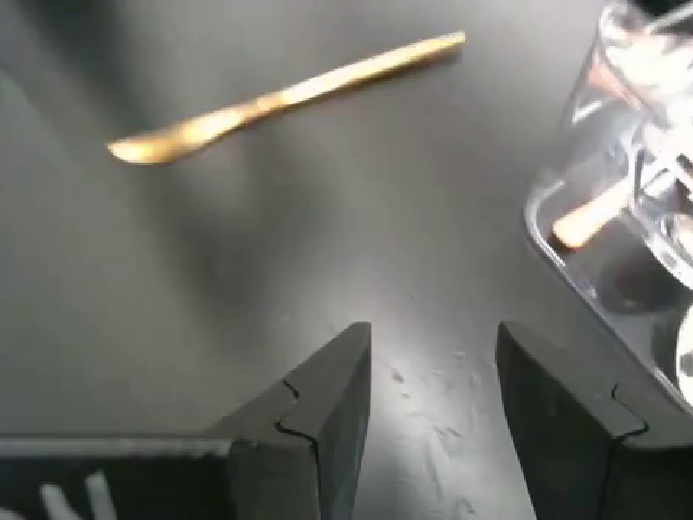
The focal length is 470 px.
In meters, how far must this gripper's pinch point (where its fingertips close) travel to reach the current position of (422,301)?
0.120

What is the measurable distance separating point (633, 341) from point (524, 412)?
16.8cm

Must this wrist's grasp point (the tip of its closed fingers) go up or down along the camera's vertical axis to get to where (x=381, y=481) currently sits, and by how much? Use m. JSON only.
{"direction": "down", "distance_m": 0.071}

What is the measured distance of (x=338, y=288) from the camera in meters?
0.229

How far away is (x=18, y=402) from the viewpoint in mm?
203

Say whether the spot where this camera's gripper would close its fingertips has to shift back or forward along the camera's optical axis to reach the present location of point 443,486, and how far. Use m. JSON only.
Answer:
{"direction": "forward", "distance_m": 0.080}

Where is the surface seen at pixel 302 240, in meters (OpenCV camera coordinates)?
(-0.022, -0.010, 0.240)

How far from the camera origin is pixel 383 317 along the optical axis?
0.222 metres

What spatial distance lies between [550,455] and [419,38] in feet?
0.983

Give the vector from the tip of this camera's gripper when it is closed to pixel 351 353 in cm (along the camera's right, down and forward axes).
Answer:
(-2.0, -0.2, -2.2)

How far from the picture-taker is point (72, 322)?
8.61 inches

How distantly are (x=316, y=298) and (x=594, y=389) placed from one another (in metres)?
0.166

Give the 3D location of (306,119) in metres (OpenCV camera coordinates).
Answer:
(-0.022, -0.082, 0.277)

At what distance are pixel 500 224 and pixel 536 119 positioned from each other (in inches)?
3.39

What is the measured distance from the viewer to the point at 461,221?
0.248 m

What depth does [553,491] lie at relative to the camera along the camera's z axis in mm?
75

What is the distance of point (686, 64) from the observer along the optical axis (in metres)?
0.308

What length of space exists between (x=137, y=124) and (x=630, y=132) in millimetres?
290

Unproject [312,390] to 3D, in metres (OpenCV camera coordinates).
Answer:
(-0.005, 0.020, 0.072)

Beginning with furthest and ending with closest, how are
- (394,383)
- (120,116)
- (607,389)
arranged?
(120,116) → (394,383) → (607,389)

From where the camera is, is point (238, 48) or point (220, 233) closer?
point (220, 233)

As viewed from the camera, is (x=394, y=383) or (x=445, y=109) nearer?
(x=394, y=383)

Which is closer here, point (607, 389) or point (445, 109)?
point (607, 389)

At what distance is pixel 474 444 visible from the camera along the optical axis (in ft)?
0.642

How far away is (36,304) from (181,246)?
66 millimetres

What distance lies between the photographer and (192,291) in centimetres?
22.7

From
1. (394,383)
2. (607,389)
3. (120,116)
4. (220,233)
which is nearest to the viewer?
(607,389)
